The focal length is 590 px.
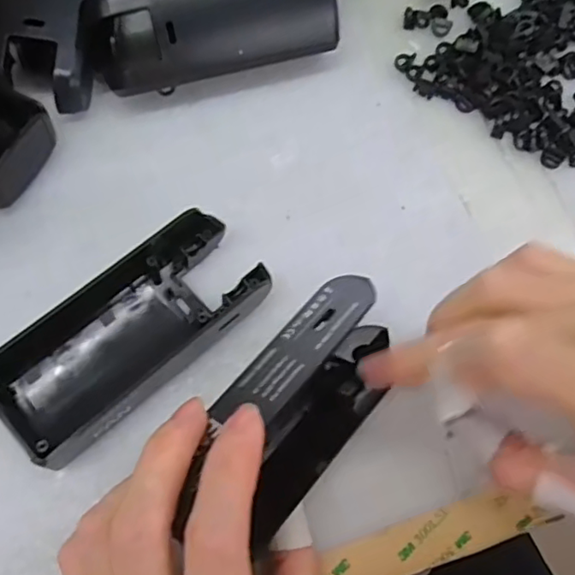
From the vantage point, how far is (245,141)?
0.914 ft

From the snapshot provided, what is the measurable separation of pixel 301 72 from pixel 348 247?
9.7 cm

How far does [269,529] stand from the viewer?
0.199 meters

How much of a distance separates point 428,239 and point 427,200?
20 mm

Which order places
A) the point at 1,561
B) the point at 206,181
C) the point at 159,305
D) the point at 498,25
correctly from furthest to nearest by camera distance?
the point at 498,25 → the point at 206,181 → the point at 159,305 → the point at 1,561

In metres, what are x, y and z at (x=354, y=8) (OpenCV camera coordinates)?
(0.035, -0.145, 0.318)

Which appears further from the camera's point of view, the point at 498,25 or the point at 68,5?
the point at 498,25

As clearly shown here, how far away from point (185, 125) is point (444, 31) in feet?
0.467

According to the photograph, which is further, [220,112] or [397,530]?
[220,112]

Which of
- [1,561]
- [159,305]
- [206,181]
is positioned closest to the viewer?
[1,561]

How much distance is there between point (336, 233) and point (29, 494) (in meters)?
0.164

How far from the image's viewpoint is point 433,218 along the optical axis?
0.270 metres

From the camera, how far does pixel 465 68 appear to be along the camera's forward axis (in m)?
0.297

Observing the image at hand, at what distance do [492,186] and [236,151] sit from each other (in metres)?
0.119

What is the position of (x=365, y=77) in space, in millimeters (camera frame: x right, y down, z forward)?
(38, -103, 299)

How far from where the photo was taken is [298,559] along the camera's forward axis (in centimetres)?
20.1

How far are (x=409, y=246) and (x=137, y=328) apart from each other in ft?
0.402

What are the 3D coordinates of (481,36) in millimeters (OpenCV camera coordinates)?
(95, -124, 303)

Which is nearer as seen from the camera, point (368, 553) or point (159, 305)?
point (368, 553)

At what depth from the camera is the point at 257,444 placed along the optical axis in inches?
6.77

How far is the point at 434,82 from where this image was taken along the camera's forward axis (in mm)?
297

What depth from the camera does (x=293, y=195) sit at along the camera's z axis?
27.1cm

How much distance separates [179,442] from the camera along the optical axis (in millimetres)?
172
